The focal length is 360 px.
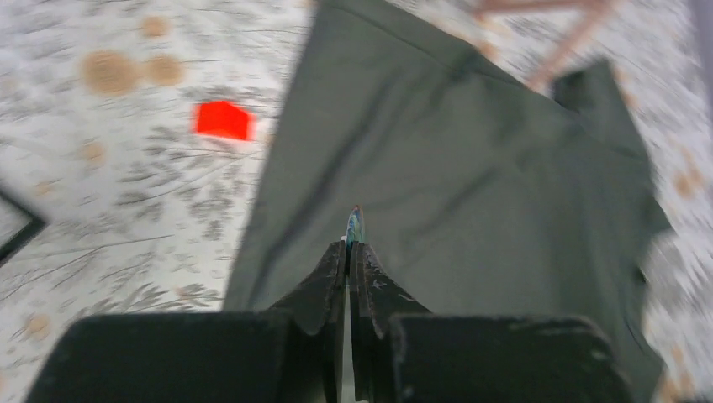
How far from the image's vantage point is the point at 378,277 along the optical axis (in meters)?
0.10

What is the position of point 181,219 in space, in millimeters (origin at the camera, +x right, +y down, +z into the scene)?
(-146, 12, 296)

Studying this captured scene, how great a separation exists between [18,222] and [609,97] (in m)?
0.66

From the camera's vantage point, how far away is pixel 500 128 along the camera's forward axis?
41.3 cm

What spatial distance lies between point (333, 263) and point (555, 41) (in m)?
0.53

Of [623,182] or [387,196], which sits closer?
[387,196]

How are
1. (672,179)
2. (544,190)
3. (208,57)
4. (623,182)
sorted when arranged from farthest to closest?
(672,179) > (623,182) > (544,190) > (208,57)

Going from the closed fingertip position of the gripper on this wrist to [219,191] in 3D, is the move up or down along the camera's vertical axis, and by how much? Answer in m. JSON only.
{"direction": "up", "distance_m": 0.030}

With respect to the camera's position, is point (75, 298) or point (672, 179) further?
point (672, 179)

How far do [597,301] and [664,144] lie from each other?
29.1 centimetres

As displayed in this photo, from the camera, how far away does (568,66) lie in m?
0.49

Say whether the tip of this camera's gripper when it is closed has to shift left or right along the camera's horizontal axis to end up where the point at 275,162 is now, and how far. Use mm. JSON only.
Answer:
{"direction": "left", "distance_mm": 73}

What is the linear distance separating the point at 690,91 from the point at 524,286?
490mm

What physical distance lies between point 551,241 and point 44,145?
50.7 cm

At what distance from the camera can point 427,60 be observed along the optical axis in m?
0.39

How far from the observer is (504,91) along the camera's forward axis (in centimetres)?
40.6

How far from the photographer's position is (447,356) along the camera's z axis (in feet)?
0.10

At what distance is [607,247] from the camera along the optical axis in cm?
46.9

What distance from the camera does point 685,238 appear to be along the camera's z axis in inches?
21.16

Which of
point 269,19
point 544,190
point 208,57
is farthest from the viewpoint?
point 544,190

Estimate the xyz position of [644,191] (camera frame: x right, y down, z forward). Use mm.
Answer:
(407, -21, 509)

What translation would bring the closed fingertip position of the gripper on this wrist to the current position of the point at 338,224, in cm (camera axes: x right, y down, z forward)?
(-1.6, -0.1, 18.5)

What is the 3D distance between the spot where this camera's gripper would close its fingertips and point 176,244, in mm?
204

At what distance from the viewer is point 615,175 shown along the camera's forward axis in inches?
19.36

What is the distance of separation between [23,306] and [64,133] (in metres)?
0.13

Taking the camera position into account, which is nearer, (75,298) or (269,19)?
(75,298)

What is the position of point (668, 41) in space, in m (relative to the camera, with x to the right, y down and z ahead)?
(0.507, -0.269, 0.586)
